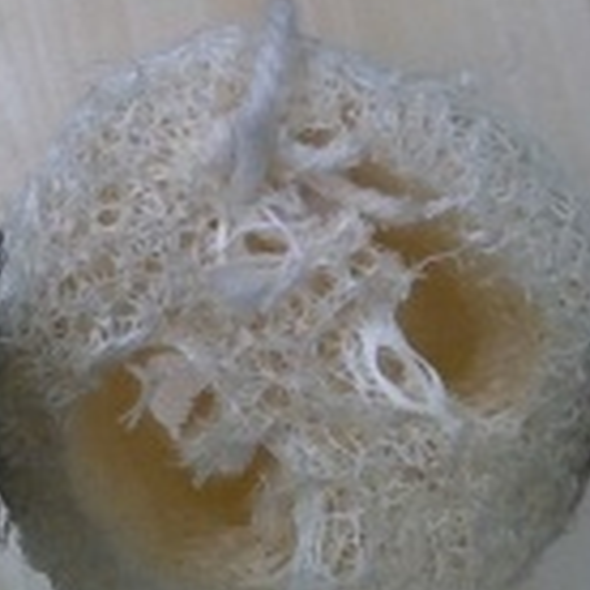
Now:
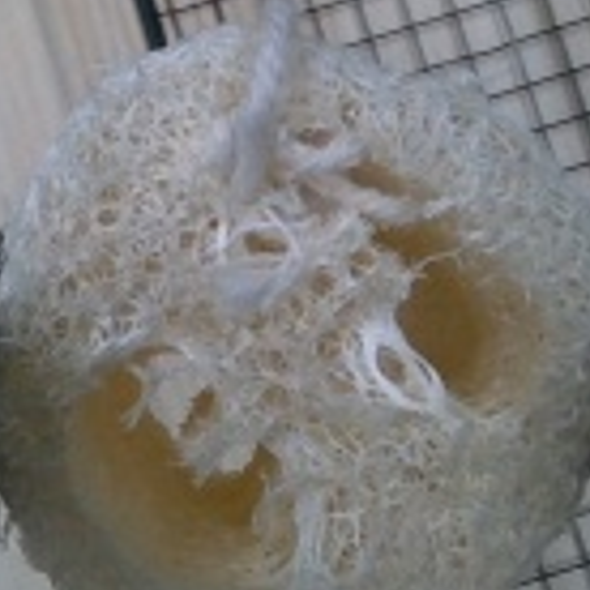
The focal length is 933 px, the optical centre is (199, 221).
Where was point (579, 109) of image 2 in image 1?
out of view
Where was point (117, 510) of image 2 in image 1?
moved
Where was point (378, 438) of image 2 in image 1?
moved
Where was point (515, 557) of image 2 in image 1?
on the gripper
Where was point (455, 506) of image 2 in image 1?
moved
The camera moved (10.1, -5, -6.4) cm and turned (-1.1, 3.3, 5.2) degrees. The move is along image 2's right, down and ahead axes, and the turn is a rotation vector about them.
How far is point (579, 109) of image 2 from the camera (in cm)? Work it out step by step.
Match in image 1: out of view, so can't triangulate
Depth ≈ 26.1 cm
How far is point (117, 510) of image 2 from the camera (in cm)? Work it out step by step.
Match in image 1: it moved, so can't triangulate
Depth ≈ 7.7 cm
